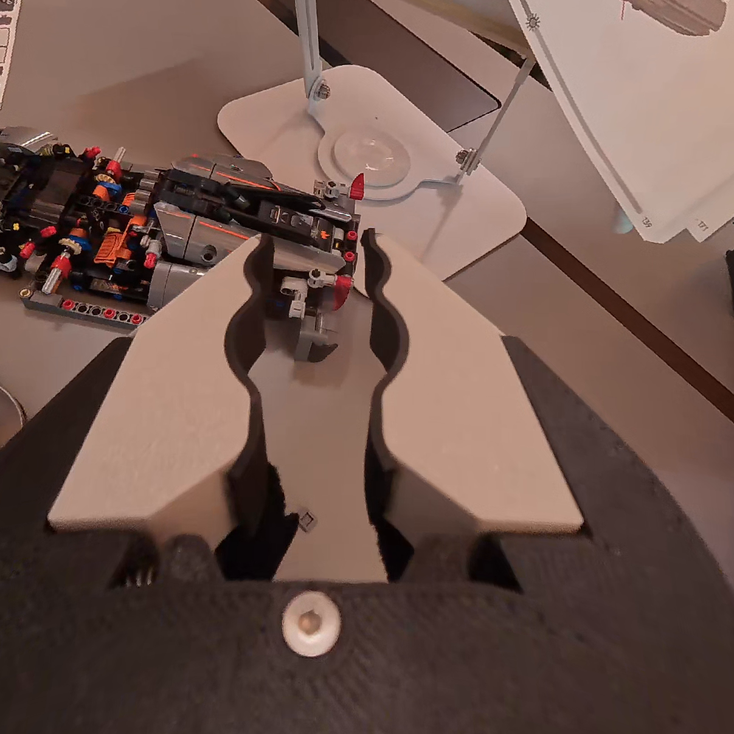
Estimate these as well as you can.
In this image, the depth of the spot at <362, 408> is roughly 293 mm.
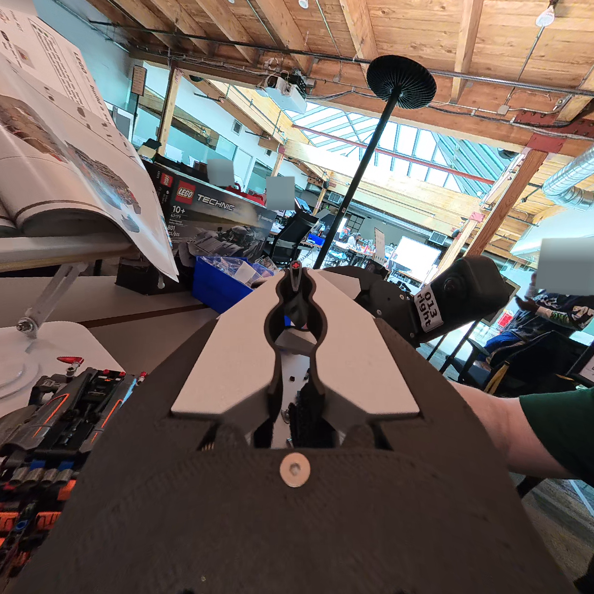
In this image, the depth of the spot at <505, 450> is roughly 361 mm.
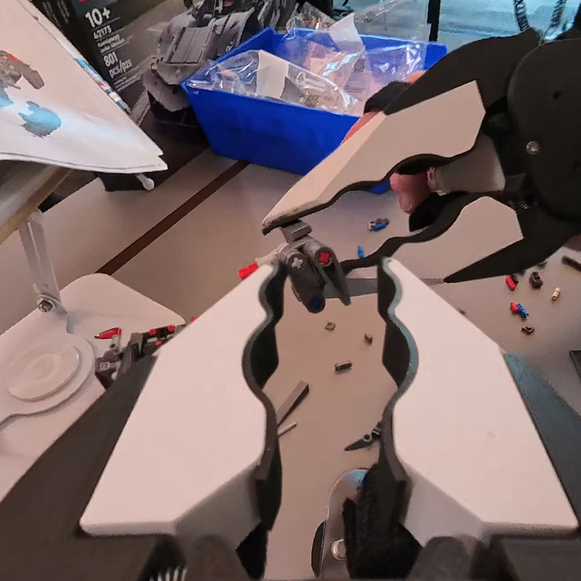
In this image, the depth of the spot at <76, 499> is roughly 68 mm.
